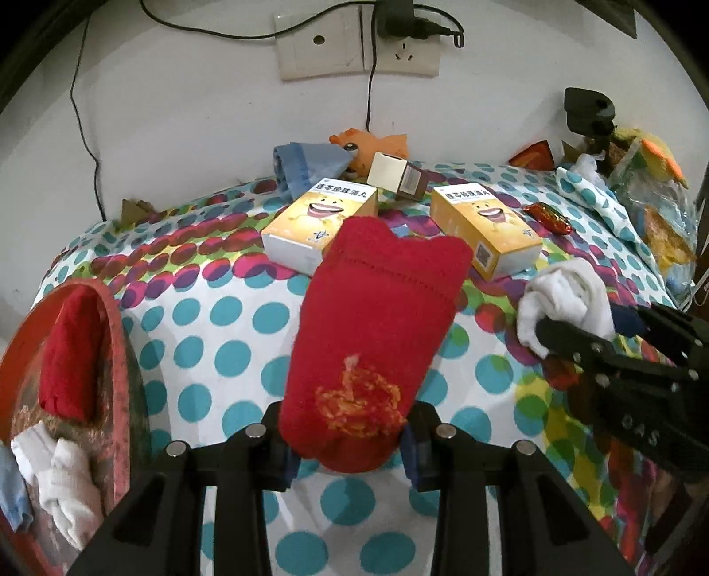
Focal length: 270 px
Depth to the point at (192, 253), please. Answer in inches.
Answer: 8.5
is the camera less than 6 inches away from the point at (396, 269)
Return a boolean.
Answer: true
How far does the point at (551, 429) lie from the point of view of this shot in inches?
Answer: 4.3
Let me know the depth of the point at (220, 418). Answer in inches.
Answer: 5.0
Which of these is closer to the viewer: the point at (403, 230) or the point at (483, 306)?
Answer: point at (483, 306)
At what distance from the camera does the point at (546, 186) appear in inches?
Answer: 10.8
